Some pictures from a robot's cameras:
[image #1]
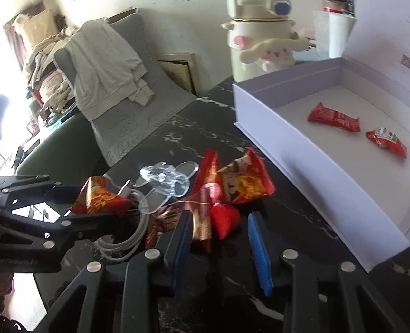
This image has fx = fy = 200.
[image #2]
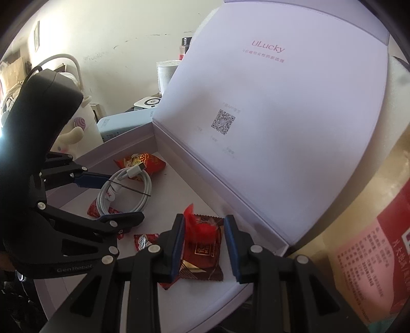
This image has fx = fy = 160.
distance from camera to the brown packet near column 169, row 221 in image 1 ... 15.7 centimetres
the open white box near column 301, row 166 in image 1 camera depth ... 15.3 centimetres
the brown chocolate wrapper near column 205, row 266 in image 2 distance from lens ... 13.0 centimetres
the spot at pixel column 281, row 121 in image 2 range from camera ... 10.3 centimetres
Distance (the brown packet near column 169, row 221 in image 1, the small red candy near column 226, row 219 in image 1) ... 4.7 centimetres
